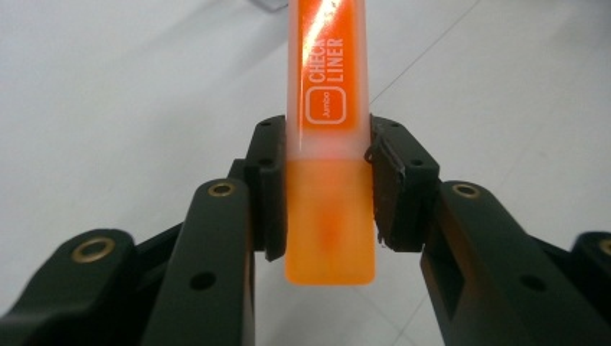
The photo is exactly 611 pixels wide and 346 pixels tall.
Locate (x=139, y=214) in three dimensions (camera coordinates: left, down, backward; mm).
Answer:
(86, 21, -161)

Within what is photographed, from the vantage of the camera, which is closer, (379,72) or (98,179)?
(98,179)

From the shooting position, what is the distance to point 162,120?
186 mm

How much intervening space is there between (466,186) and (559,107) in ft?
0.653

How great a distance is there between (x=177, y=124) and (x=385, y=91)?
13.3 cm

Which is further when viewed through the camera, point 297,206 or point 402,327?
point 402,327

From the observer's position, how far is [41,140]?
17.5 centimetres

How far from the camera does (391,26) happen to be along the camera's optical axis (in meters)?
0.235

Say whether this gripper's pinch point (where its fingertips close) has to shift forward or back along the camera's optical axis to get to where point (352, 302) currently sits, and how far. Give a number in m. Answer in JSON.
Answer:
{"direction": "forward", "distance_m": 0.043}

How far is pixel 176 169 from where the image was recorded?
0.569ft

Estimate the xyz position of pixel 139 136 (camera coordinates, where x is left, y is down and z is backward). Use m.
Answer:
(0.096, -0.021, -0.180)

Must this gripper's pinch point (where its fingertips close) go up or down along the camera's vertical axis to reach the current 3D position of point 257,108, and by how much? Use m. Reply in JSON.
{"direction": "up", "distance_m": 0.035}

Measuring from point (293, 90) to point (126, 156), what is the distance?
0.427 ft

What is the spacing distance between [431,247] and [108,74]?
21.3 centimetres

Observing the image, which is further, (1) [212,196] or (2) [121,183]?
(2) [121,183]

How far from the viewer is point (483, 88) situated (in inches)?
8.47

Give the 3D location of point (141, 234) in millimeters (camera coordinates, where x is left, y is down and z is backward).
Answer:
(83, 31, -157)

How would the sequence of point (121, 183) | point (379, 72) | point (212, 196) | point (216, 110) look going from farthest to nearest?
1. point (379, 72)
2. point (216, 110)
3. point (121, 183)
4. point (212, 196)

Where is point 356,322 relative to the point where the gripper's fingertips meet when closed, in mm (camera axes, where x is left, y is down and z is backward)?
(-19, 75, -39)

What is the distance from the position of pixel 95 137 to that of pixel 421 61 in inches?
8.49

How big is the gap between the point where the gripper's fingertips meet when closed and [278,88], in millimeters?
109

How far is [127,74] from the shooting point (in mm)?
198

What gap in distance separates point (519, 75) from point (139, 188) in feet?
0.857

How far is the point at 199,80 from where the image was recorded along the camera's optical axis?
201 mm

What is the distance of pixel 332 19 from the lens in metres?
0.091

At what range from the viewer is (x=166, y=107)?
0.190 metres

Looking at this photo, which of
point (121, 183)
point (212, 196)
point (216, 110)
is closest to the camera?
point (212, 196)
